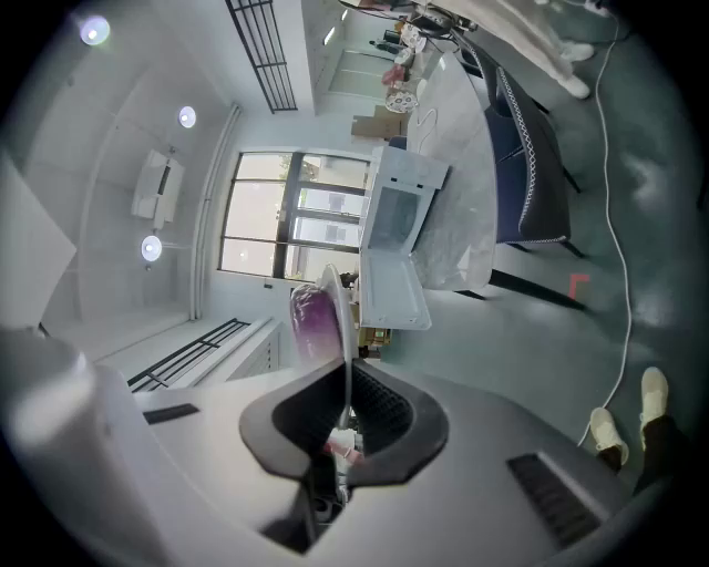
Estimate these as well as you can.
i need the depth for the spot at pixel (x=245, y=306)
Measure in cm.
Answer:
About 390.8 centimeters
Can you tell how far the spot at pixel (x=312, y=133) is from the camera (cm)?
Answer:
About 344.0 centimeters
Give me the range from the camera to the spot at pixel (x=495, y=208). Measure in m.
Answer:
About 0.317 meters
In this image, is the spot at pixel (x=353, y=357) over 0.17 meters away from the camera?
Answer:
No
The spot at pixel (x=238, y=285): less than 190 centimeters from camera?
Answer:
No
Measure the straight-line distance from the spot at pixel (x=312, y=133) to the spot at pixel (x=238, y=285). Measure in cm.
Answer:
About 439.7 centimeters
